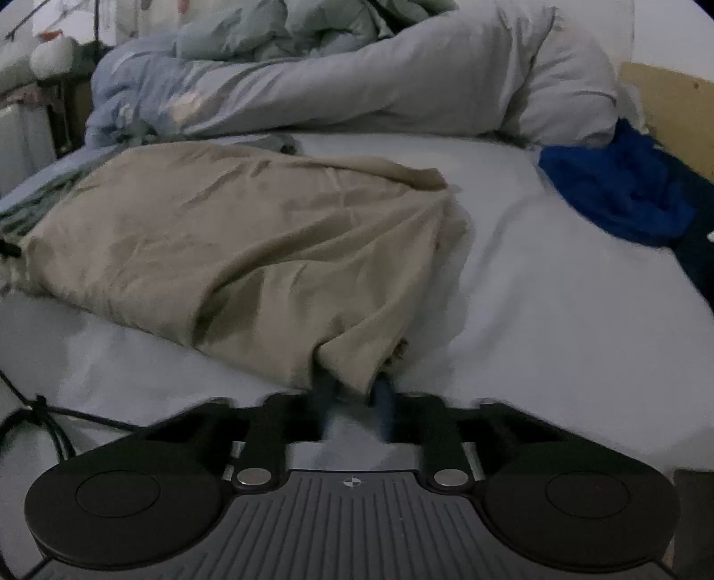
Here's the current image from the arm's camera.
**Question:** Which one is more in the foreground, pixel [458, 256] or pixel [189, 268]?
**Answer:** pixel [189, 268]

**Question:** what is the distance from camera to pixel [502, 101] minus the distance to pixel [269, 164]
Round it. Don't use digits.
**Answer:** eighteen centimetres

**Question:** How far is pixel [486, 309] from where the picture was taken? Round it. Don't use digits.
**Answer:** twenty-three centimetres

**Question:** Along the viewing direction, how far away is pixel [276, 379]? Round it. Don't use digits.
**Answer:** sixteen centimetres

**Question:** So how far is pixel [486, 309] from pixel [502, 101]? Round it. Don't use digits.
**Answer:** fifty-six centimetres

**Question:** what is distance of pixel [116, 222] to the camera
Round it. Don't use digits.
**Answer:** twenty-six centimetres

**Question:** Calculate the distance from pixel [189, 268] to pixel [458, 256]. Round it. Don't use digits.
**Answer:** twenty-two centimetres

